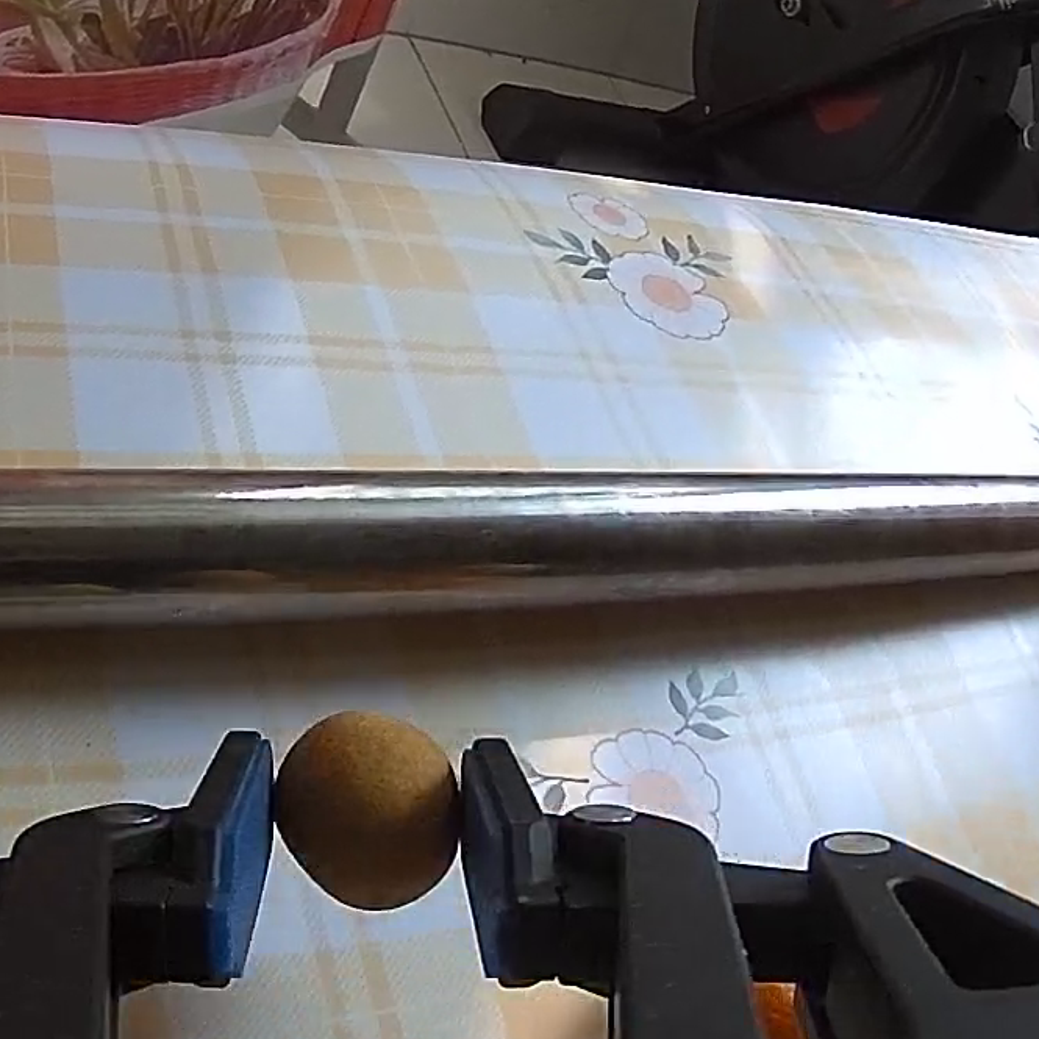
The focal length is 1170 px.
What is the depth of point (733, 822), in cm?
20.7
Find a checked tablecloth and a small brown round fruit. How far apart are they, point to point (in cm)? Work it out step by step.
Checked tablecloth: pixel (71, 242), depth ≈ 25.1 cm
Small brown round fruit: pixel (367, 808), depth ≈ 12.7 cm
Gap across the image ≈ 11.1 cm
Depth gap = 25.1 - 12.7 = 12.4 cm
Distance = √(gap across the image² + depth gap²) = √(11.1² + 12.4²) = 16.6 cm
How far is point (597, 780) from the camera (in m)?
0.204
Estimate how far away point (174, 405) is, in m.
0.230
